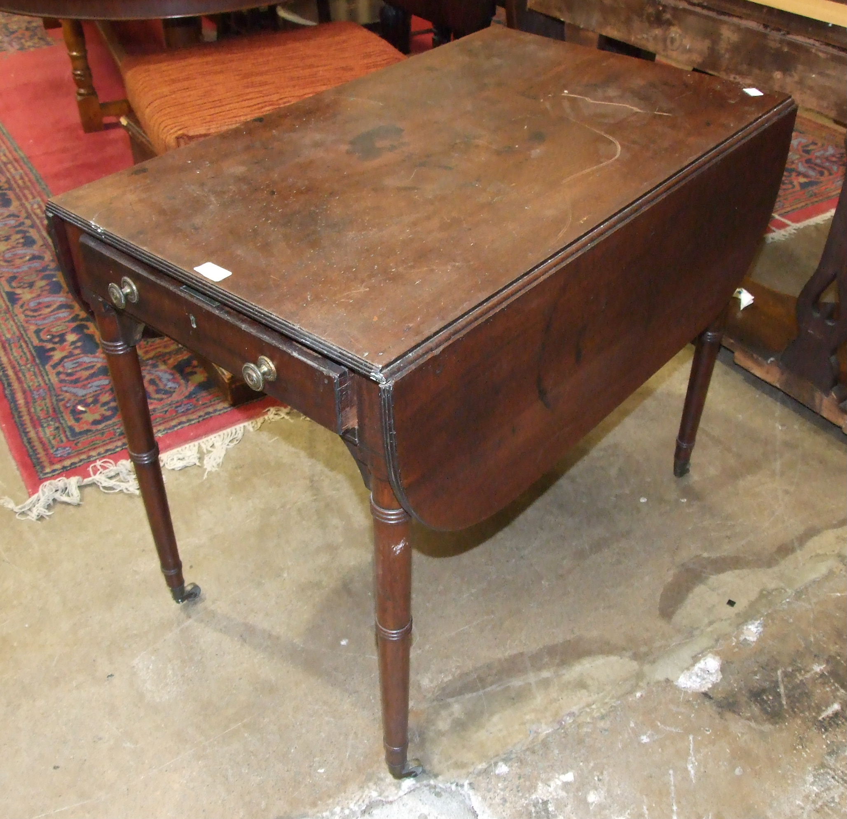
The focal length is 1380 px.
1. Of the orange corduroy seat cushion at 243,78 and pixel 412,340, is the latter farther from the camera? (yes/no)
No
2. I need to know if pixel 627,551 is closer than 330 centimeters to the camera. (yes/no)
Yes
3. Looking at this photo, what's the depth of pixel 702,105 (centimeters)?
169.2 centimeters
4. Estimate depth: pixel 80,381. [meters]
2.306 meters
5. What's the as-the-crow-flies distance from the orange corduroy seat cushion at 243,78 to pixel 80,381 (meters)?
0.571 meters
